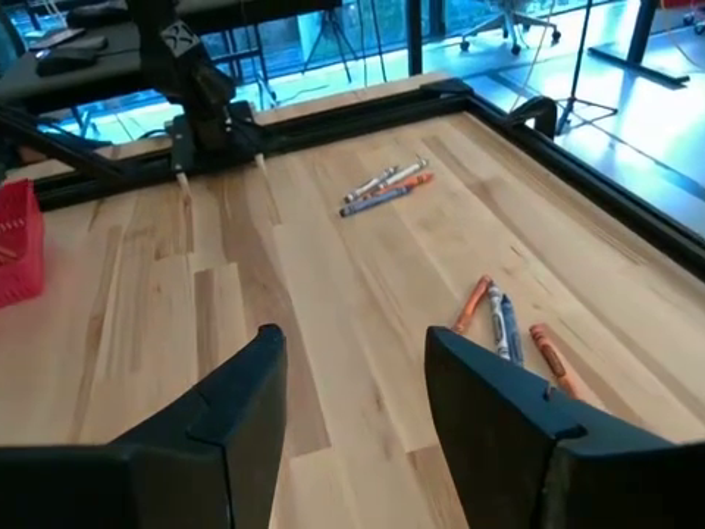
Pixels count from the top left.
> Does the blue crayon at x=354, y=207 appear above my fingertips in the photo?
Yes.
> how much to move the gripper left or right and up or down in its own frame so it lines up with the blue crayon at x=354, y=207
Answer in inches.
Right 1.1 inches and down 2.8 inches.
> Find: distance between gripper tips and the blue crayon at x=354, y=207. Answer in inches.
16.8 inches.
